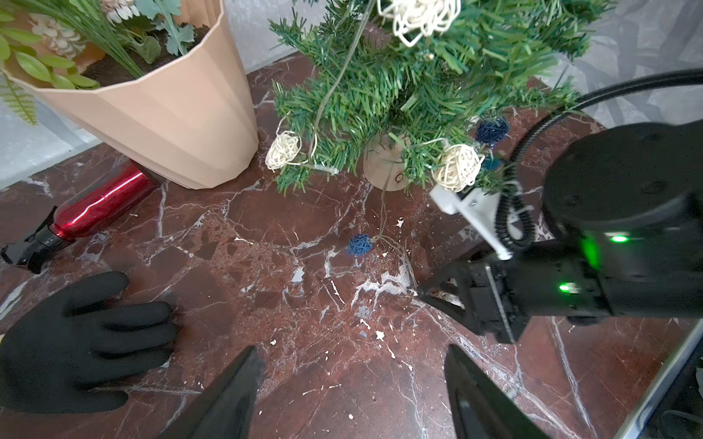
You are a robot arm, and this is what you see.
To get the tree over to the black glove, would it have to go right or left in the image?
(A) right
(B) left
B
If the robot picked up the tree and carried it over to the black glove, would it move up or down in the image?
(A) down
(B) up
A
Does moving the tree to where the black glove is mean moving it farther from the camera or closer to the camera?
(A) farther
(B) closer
A
